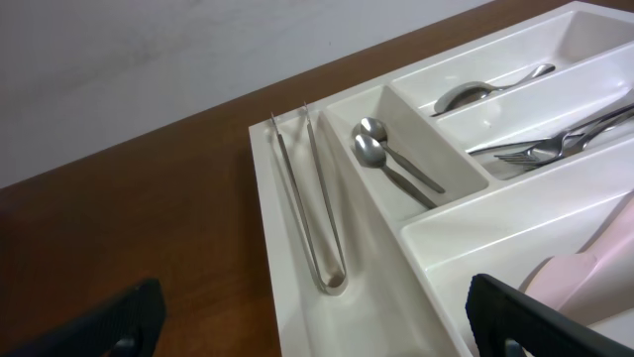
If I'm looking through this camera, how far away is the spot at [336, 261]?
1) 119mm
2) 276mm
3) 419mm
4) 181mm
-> 2)
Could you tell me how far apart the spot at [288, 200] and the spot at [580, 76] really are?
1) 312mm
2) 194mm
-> 1)
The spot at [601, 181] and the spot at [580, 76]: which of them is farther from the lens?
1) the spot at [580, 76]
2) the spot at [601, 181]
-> 1)
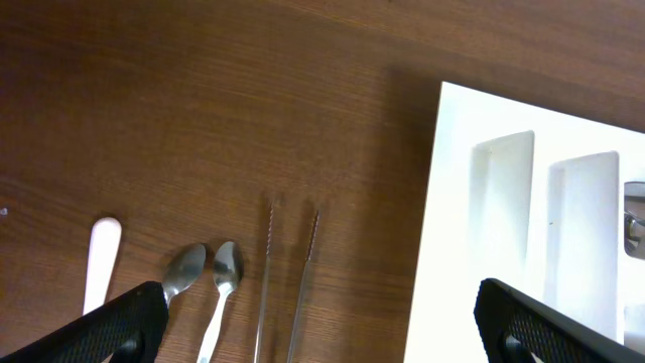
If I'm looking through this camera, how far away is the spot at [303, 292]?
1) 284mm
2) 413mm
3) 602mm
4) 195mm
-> 1)
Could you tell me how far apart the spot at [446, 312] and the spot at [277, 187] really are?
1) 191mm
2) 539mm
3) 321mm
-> 1)
